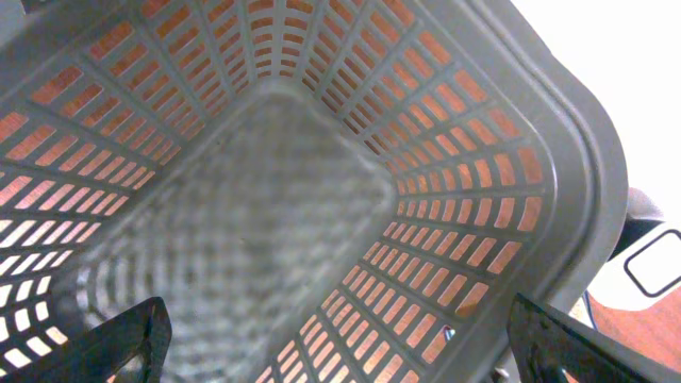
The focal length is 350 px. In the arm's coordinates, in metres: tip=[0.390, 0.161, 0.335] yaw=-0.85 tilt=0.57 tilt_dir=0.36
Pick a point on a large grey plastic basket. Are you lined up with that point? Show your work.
Large grey plastic basket: pixel (282, 155)
Going straight down, the gripper lands at: (280, 240)
Gap right in the picture ~ 0.001 m
Gap up in the picture ~ 0.099 m
Picture right, in the arm's axes = (cos(yaw), sin(yaw)) = (cos(-0.85), sin(-0.85)) = (0.660, -0.751)
Picture up, in the arm's axes = (-sin(yaw), cos(yaw)) = (0.751, 0.660)
Move = gap right * picture right + gap up * picture up = 0.001 * (0.660, -0.751) + 0.099 * (0.751, 0.660) = (0.075, 0.065) m
New position = tip + move = (0.390, 0.161) + (0.075, 0.065) = (0.465, 0.226) m
Distance to move = sqrt(0.075**2 + 0.065**2) = 0.099 m
Lined up (within 0.02 m)? 0.099 >= 0.02, so no
